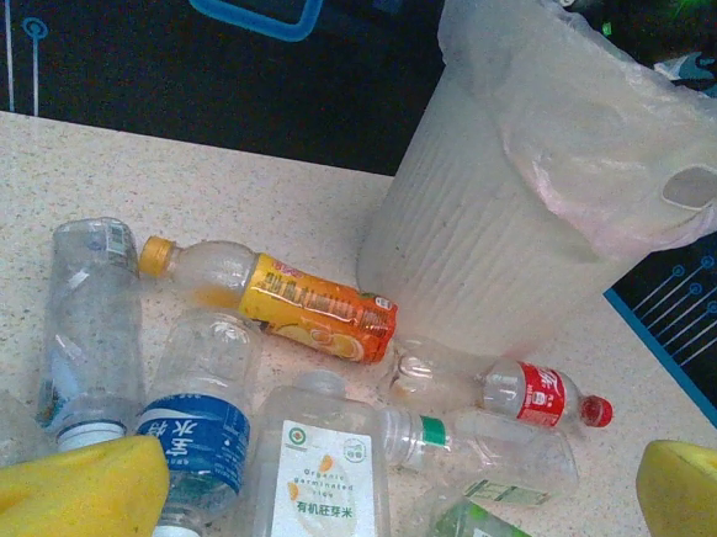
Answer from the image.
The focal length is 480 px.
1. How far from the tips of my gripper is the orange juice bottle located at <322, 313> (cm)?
29.3
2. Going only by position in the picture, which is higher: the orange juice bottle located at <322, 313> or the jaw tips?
the orange juice bottle located at <322, 313>
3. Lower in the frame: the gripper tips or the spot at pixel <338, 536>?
the spot at pixel <338, 536>
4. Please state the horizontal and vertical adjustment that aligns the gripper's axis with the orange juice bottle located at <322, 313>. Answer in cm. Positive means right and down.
-6.3, 11.8
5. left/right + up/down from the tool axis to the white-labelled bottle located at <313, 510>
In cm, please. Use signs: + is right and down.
-4.9, 16.1
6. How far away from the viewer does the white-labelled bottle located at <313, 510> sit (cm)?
26.9
